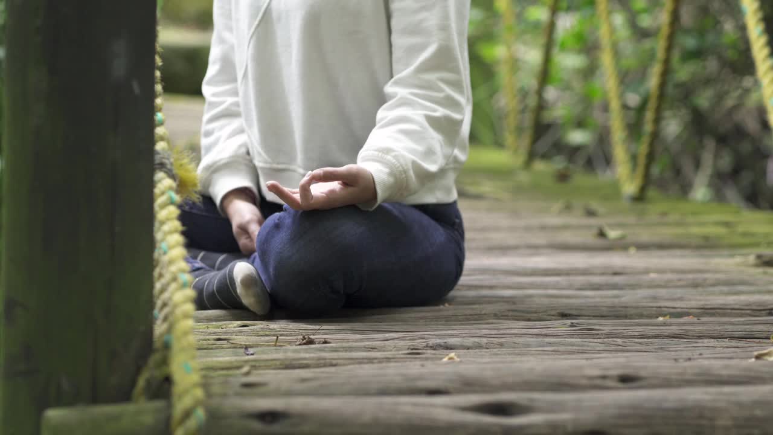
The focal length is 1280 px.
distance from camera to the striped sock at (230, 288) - 2.2m
